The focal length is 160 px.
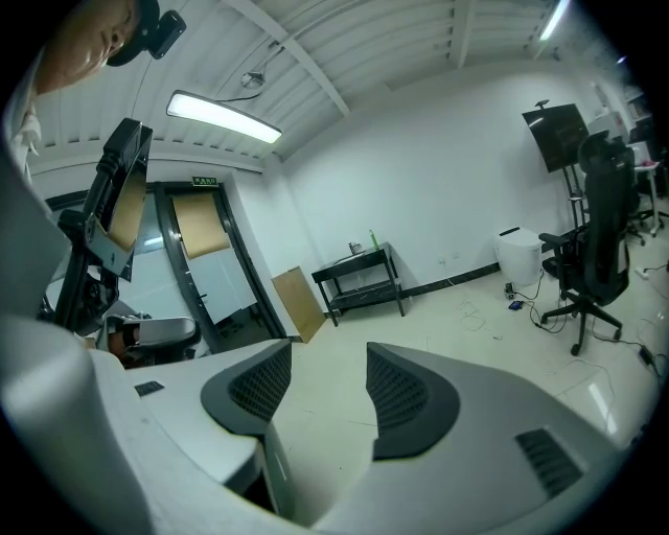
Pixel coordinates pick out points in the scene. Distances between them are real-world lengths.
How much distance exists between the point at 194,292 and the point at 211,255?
1.626 ft

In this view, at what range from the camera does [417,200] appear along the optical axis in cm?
170.0

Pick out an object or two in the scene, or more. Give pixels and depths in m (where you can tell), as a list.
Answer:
- bench (361,274)
- bottle (374,242): 1.714 m

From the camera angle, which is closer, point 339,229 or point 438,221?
point 438,221

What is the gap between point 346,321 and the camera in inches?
86.12

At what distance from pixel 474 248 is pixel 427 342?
4.337 feet

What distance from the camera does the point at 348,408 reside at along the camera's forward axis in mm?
888

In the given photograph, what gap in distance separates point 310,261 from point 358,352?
1.422 m

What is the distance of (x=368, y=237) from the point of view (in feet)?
6.901

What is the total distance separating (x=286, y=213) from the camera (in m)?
2.304

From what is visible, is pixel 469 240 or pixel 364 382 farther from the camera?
pixel 469 240

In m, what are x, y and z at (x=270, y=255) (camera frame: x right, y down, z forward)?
(-0.840, -0.139, 2.065)

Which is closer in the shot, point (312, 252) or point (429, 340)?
point (429, 340)

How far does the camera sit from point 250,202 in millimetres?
2002

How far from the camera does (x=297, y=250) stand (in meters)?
2.402

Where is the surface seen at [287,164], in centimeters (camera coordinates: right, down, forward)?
(-72.2, -166.4, 228.9)

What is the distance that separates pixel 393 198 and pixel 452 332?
161.9 cm

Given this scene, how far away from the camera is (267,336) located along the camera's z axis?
204.1cm
